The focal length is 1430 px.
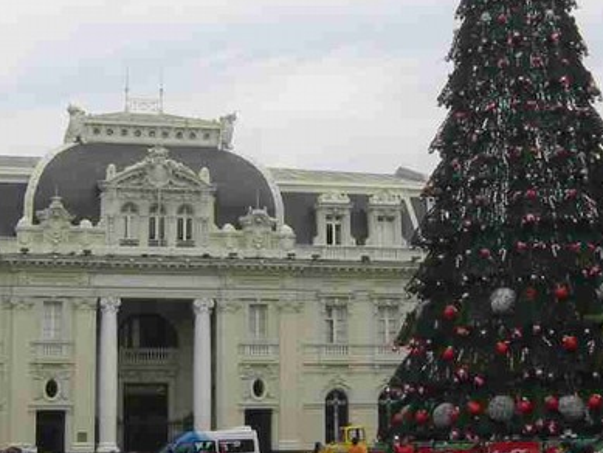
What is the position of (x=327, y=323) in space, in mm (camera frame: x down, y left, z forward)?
(4807, -1317, 71359)

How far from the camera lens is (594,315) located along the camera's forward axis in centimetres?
3936

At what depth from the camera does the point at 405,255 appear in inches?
2866

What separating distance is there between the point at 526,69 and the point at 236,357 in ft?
99.7

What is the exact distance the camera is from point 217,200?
71.2 metres

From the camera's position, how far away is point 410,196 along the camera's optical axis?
75.6 metres

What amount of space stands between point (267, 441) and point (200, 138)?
51.3 feet

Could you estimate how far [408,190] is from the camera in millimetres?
75873

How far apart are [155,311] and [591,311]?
34.4m

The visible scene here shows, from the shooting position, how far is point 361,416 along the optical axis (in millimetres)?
70859

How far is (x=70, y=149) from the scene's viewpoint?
235 feet

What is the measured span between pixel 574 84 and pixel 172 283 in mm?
30515

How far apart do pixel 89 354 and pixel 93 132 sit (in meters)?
11.5

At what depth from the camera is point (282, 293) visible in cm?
7077

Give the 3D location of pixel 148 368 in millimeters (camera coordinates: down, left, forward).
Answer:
(7004, 7578, 71607)

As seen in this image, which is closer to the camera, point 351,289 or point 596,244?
point 596,244

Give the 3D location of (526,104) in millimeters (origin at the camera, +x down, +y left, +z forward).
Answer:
(-3644, -6739, 42558)

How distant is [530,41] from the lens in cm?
4330

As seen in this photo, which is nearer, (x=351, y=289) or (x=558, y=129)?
(x=558, y=129)

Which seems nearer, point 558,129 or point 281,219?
point 558,129

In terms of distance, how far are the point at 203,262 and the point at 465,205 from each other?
1101 inches
